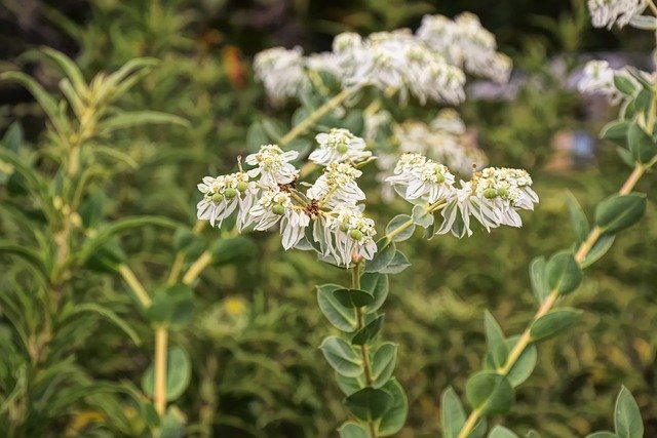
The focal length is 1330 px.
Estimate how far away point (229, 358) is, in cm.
86.4
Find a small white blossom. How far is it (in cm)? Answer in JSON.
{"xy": [422, 178], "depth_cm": 54.1}
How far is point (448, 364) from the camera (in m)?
0.93
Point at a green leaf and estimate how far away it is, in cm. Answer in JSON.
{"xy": [119, 229], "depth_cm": 68.2}
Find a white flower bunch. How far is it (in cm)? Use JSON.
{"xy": [393, 61], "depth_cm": 73.1}
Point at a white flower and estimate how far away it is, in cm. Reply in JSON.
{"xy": [489, 201], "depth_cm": 53.7}
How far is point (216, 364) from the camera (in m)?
0.86
